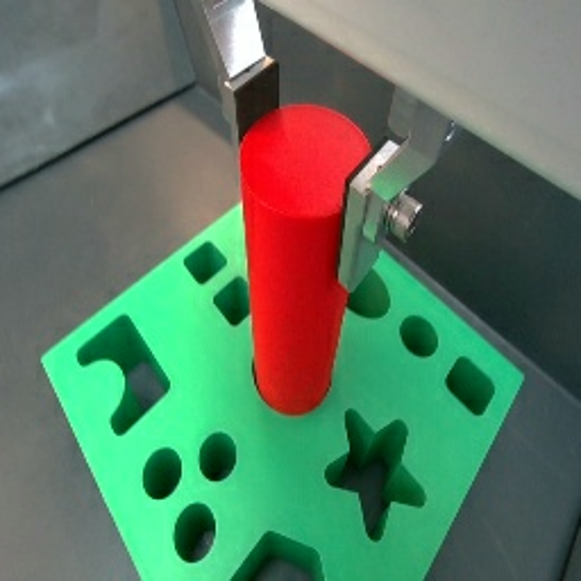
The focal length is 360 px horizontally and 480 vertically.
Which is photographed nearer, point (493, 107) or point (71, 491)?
point (493, 107)

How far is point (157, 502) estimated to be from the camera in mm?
189

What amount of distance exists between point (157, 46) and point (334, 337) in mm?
425

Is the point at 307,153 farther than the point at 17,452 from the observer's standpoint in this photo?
No

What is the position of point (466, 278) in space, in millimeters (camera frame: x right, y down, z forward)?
(161, -8, 311)

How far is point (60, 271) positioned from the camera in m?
0.326

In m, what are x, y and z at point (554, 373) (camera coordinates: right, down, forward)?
(0.220, 0.051, 0.284)

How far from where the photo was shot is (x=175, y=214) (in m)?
0.367

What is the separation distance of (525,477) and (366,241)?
0.220 meters

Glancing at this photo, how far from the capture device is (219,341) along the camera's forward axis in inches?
9.42

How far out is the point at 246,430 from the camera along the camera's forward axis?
210 millimetres

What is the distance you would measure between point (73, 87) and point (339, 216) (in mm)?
419

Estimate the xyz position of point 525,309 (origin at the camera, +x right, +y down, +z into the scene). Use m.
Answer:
(0.195, 0.012, 0.284)

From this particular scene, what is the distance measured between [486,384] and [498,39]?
216 millimetres

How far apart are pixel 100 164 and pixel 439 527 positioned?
41.6 centimetres

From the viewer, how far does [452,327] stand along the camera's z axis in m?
0.251

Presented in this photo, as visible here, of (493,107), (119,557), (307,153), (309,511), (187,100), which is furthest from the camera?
(187,100)

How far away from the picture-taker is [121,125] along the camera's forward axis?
0.439 meters

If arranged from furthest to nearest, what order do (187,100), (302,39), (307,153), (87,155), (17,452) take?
(187,100) > (87,155) > (302,39) > (17,452) > (307,153)

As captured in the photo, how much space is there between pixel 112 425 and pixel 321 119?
7.06 inches

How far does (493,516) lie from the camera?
238 millimetres

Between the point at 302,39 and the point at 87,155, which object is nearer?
the point at 302,39

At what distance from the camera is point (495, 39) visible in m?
0.061
